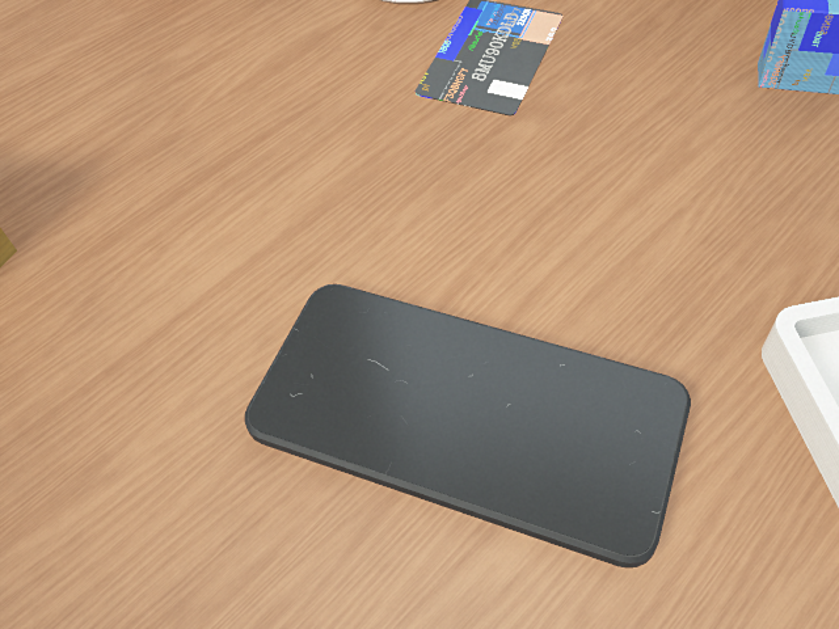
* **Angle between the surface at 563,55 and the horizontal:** 0°
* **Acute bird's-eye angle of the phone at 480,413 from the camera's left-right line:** 21°
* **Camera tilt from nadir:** 35°
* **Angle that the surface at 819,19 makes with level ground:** 88°
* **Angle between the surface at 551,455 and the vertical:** 90°
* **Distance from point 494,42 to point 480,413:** 0.228 meters
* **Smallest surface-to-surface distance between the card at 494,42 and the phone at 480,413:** 0.127 meters
